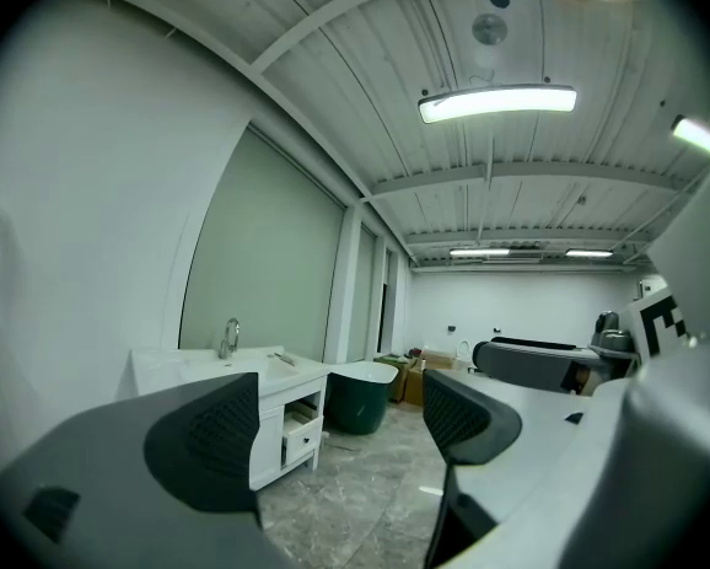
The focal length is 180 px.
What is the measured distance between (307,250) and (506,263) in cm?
433.7

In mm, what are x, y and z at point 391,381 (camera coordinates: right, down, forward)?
(312, 831, 1479)

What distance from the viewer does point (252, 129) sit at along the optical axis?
109.2 centimetres

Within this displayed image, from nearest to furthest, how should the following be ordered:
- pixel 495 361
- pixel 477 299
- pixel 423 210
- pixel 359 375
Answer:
pixel 495 361
pixel 359 375
pixel 423 210
pixel 477 299

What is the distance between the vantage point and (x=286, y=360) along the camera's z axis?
114.3 cm

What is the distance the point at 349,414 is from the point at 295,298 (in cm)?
112.0

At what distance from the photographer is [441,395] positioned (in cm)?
7.1

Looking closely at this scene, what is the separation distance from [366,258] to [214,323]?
2253 millimetres

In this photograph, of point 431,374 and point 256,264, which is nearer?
point 431,374

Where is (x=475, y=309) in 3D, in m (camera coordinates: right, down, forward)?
(2.927, 0.602, 4.057)

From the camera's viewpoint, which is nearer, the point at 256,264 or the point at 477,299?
the point at 256,264

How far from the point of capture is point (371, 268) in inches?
119.21

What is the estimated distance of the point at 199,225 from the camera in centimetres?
80.5

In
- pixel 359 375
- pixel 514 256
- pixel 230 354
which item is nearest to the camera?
pixel 230 354

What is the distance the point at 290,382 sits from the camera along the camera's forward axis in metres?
0.808

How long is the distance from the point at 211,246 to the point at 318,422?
1257mm

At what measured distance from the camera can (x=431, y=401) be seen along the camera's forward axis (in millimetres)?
78

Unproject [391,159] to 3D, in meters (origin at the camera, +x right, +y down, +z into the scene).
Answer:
(0.402, -1.367, 1.784)

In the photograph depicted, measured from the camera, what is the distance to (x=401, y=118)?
4.194ft

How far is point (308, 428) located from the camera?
0.860 metres

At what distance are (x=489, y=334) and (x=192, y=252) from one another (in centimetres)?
523.8

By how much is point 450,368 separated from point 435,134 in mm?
2790
